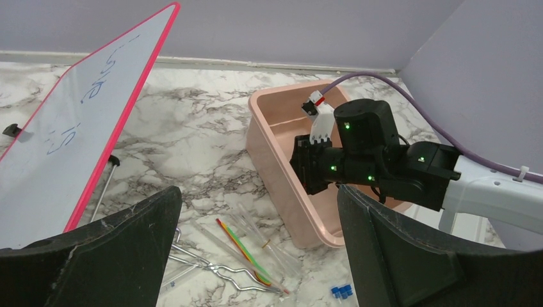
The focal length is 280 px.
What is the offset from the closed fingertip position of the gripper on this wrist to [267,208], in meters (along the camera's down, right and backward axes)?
(0.081, -0.006, -0.392)

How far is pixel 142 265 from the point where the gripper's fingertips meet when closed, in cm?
6.6

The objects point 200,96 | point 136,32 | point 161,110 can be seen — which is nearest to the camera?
point 136,32

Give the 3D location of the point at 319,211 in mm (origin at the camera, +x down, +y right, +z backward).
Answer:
(112, 94, -569)

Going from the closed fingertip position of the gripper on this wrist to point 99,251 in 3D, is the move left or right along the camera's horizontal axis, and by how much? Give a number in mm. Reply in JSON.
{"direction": "left", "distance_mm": 41}

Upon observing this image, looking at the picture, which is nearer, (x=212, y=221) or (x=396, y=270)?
(x=396, y=270)

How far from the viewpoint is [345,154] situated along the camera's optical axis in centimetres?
41.2

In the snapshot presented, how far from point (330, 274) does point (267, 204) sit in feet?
0.572

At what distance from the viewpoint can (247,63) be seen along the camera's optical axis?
0.726 m

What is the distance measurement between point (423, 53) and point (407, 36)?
0.109 metres

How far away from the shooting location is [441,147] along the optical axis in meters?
0.351

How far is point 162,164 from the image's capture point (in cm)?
51.5

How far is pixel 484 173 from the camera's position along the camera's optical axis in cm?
30.9

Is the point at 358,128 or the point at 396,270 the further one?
the point at 358,128

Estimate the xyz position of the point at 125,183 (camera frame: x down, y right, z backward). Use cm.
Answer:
(4.6, -25.7, -47.7)

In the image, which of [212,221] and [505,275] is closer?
[505,275]

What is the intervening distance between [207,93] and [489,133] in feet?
2.456

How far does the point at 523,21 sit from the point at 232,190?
788mm

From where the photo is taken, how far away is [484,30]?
28.72 inches

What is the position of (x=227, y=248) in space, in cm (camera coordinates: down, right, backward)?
(15.6, -7.9, -47.2)

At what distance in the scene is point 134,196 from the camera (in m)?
0.472

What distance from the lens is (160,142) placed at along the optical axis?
1.757ft

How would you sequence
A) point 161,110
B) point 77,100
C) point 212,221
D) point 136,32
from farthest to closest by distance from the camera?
point 161,110, point 212,221, point 136,32, point 77,100

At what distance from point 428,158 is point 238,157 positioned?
0.355 m

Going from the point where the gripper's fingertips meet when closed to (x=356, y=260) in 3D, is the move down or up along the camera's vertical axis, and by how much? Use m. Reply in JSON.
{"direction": "down", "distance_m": 0.026}

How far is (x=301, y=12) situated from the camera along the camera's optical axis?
647 millimetres

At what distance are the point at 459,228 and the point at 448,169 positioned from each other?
1.411 feet
